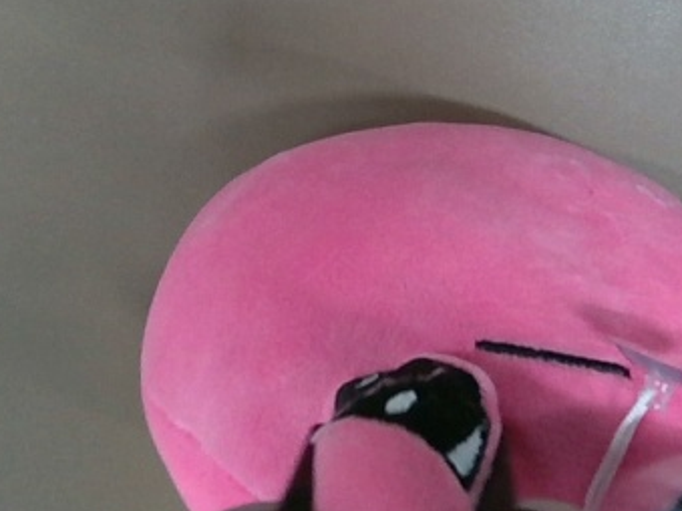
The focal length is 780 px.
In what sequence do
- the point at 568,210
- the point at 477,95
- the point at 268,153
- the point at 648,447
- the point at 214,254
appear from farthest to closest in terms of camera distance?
1. the point at 268,153
2. the point at 477,95
3. the point at 214,254
4. the point at 568,210
5. the point at 648,447

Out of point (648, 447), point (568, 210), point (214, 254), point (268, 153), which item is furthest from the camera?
point (268, 153)

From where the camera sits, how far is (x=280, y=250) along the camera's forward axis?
193 mm

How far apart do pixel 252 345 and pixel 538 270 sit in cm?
6.7

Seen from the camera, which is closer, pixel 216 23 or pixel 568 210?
pixel 568 210

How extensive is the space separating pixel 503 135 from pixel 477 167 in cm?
2.6

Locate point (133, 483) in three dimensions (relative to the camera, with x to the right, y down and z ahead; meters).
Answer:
(-0.083, 0.093, 0.344)

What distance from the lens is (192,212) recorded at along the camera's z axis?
296 millimetres

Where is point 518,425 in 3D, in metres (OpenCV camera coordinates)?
(0.036, 0.035, 0.158)

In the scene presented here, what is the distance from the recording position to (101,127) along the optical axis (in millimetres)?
291

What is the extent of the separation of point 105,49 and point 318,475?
0.647 feet

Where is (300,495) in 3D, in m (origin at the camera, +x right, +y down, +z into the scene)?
(-0.006, 0.040, 0.137)

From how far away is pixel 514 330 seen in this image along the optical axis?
0.165m

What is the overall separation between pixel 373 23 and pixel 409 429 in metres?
0.162

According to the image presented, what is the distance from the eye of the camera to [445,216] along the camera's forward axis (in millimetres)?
183

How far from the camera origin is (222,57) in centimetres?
27.4

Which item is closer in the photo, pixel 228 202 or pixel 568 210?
pixel 568 210

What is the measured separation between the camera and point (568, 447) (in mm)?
156

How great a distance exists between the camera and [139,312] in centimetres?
31.5

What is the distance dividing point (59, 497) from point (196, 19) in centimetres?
20.8

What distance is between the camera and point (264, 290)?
19.0 centimetres

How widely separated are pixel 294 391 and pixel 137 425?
0.177 metres
